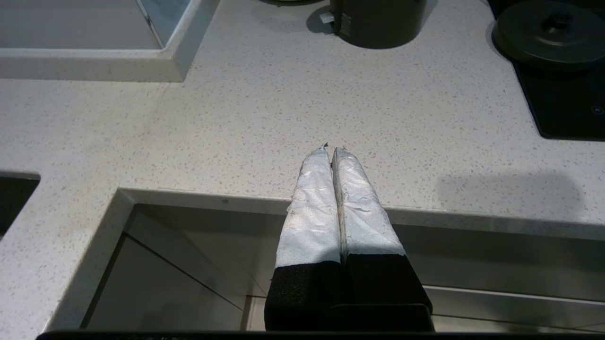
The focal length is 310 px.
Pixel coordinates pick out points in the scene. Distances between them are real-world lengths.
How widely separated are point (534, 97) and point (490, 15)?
191 millimetres

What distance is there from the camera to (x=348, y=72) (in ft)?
1.42

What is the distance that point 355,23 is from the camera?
43.9 cm

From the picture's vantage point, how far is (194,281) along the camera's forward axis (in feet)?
1.85

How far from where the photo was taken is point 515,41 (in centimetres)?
41.0

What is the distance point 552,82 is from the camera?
38.3cm

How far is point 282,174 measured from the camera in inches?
13.78

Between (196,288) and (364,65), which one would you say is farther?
(196,288)

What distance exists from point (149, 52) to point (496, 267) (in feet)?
1.88

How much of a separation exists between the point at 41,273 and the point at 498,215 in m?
0.46

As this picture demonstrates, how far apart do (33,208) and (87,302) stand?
0.13m

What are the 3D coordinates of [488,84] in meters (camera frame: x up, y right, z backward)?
(0.121, 0.242, -0.400)

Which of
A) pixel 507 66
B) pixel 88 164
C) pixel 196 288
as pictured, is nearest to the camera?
pixel 88 164

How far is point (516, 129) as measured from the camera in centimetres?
35.8

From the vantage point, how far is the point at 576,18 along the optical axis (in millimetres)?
408

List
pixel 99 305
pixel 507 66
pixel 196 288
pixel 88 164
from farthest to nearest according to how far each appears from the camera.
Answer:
pixel 196 288 → pixel 507 66 → pixel 88 164 → pixel 99 305

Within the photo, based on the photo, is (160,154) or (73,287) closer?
(73,287)

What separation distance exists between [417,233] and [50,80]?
563 millimetres

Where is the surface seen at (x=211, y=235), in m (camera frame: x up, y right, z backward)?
(-0.092, -0.142, -0.472)

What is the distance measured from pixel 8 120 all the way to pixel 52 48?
0.376 ft

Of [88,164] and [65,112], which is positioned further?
[65,112]

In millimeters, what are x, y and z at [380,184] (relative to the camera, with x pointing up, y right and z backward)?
(-9, 83, -335)

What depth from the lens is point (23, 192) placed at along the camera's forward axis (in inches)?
14.15
